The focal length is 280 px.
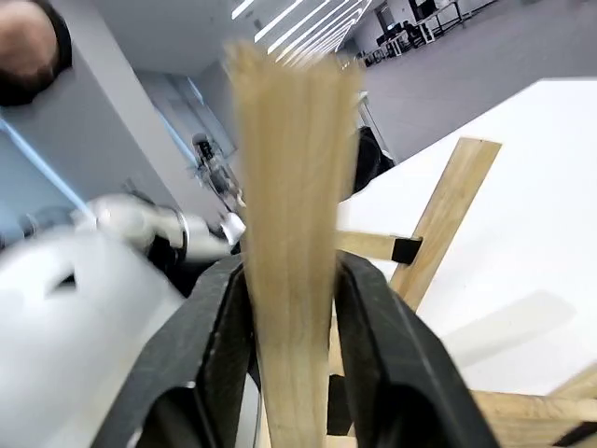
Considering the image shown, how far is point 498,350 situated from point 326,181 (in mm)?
273

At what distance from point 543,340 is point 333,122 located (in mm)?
282

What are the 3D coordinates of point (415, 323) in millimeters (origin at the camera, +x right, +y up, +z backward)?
(26, -18, -63)

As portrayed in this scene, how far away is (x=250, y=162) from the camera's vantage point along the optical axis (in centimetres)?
6.6

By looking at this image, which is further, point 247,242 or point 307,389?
point 307,389

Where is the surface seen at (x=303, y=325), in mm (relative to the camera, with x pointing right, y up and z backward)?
(2, -24, -81)

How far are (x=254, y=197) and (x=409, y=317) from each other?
45 millimetres

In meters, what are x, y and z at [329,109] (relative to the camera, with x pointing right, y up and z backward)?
(0.008, 0.030, -0.064)

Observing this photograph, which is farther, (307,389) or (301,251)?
(307,389)

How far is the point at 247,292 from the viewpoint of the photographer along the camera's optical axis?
0.264 feet

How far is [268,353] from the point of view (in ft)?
0.282

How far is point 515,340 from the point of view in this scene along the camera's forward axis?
9.77 inches

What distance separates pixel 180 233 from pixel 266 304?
13.48 inches

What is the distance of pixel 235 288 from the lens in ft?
0.238

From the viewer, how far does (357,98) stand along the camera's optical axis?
65mm

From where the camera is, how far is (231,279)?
0.074m

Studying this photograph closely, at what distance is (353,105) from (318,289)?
4.6 centimetres

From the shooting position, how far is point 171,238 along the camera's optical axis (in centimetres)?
37.4

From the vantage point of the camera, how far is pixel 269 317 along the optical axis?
3.13 inches
